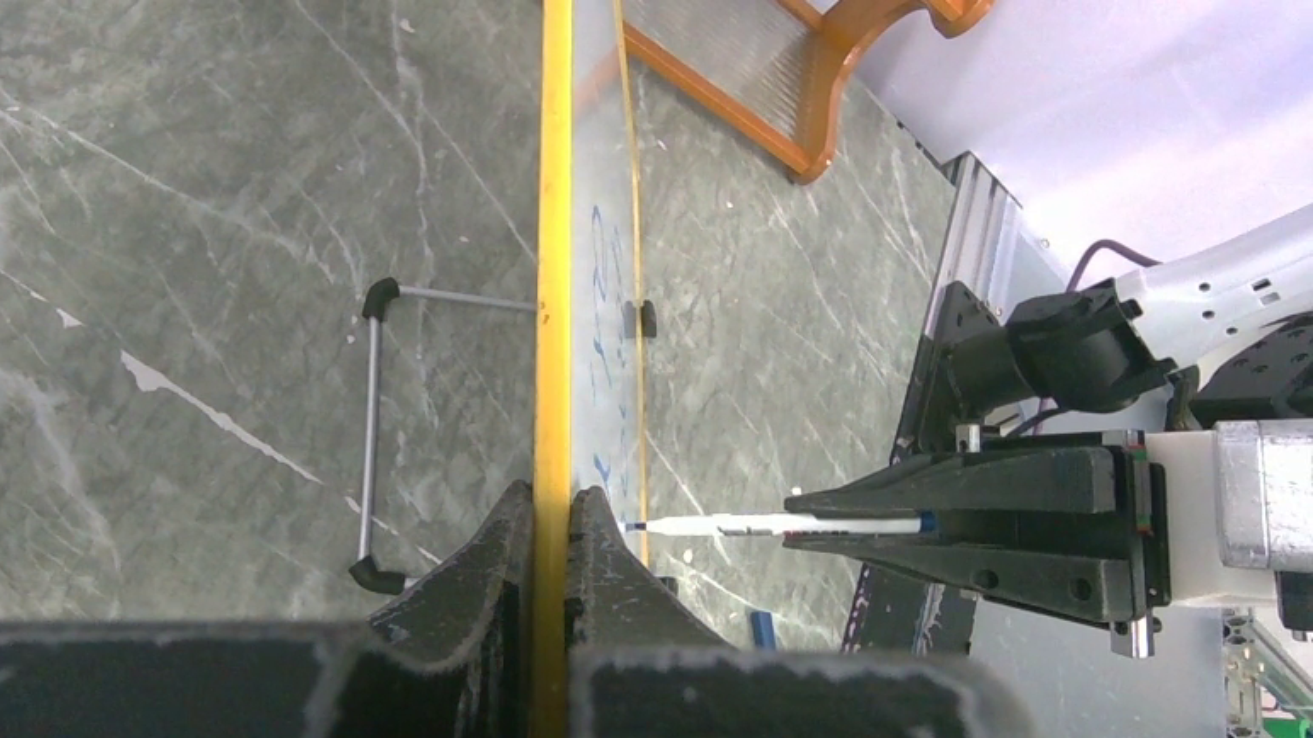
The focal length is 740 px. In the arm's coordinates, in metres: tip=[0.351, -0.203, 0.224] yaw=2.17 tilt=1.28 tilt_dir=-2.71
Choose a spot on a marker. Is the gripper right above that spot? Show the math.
Marker: at (725, 522)
Spot straight below the gripper: (334, 591)
Error right in the image ≈ 0.143 m
Error up in the image ≈ 0.030 m
Image right, in the arm's axes = (cos(yaw), sin(yaw)) = (cos(2.17), sin(2.17)) = (-0.564, 0.826)
Image up, in the arm's axes = (-sin(yaw), cos(yaw)) = (-0.826, -0.564)
Move = error right · image right + error up · image up = 0.143 · (-0.564, 0.826) + 0.030 · (-0.826, -0.564) = (-0.105, 0.101) m
Target = tip + move = (0.351, -0.203) + (-0.105, 0.101) = (0.246, -0.102) m
Length of the move = √((-0.105)² + 0.101²) = 0.146 m
Lined up (within 0.02 m)? 0.146 ≥ 0.02, so no
